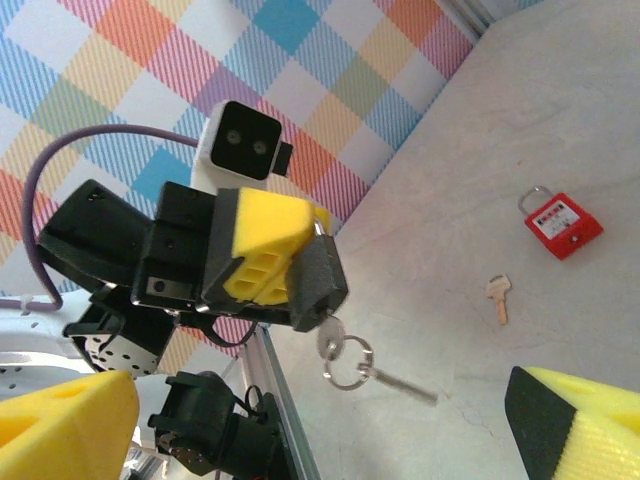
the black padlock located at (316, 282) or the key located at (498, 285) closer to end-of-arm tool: the black padlock
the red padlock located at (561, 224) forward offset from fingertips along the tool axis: 21.8cm
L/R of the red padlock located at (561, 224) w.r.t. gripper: right
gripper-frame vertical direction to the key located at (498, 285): down
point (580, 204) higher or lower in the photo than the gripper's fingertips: higher
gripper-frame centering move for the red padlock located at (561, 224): 19.4cm right and 5.3cm down
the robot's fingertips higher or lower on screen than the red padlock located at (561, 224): lower
